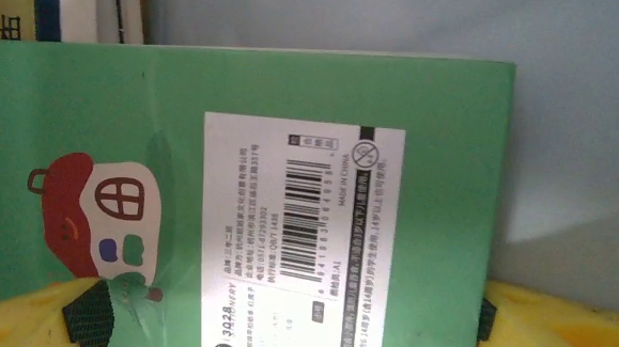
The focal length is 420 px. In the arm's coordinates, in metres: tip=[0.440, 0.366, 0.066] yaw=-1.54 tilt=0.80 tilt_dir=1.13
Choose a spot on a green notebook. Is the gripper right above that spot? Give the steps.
Green notebook: at (149, 157)
Where the gripper would land: (279, 298)
Gap right in the picture ≈ -0.024 m
Gap up in the picture ≈ 0.032 m
Picture right, in the arm's axes = (cos(yaw), sin(yaw)) = (cos(-1.54), sin(-1.54)) = (0.031, -1.000)
Picture up, in the arm's axes = (-sin(yaw), cos(yaw)) = (1.000, 0.031)
Move = gap right * picture right + gap up * picture up = -0.024 * (0.031, -1.000) + 0.032 * (1.000, 0.031) = (0.031, 0.025) m
New position = tip + move = (0.440, 0.366) + (0.031, 0.025) = (0.471, 0.391) m
Distance to move = sqrt(0.031^2 + 0.025^2) = 0.040 m
Lined up (within 0.02 m)? 0.040 >= 0.02, so no
